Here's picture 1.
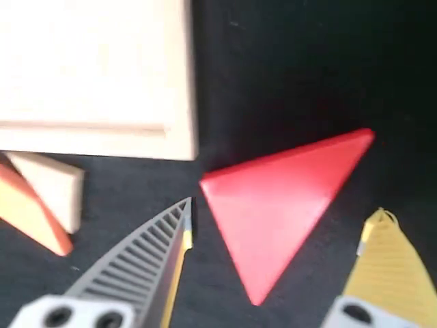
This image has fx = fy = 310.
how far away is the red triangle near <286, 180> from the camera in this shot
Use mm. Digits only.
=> 125
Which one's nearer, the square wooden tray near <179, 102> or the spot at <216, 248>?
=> square wooden tray near <179, 102>
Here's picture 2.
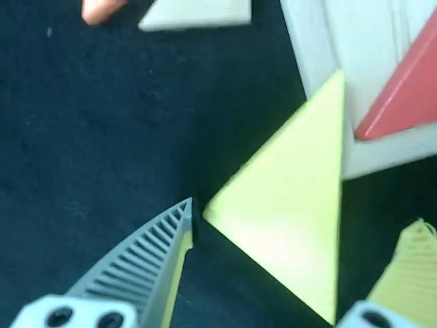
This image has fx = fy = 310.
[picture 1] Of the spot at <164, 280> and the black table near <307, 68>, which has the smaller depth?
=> spot at <164, 280>
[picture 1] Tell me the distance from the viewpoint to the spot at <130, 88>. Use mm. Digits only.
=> 130
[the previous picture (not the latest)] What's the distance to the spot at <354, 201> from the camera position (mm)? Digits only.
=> 128
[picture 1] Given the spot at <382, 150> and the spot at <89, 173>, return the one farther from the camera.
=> spot at <89, 173>
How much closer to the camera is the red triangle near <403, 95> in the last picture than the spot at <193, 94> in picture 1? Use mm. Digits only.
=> 26
